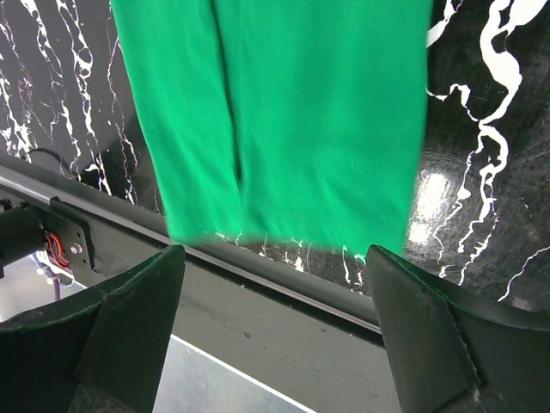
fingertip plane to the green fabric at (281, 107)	4.7 in
